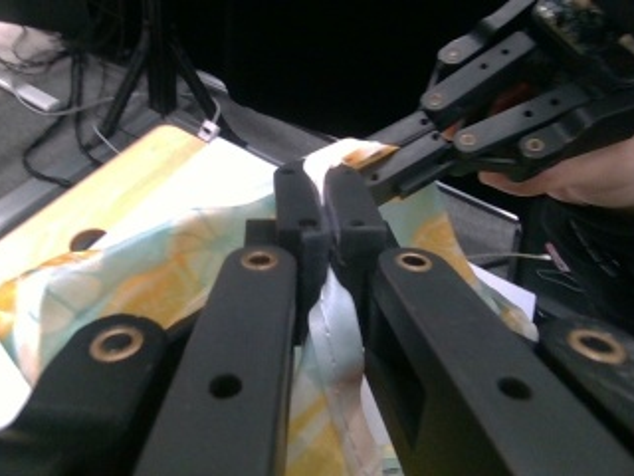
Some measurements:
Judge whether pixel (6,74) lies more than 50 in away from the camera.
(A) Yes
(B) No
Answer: (A)
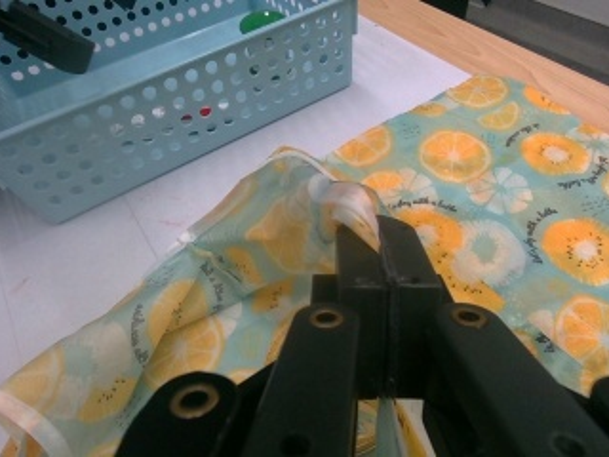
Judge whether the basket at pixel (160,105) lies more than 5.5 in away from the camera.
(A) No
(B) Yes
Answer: (B)
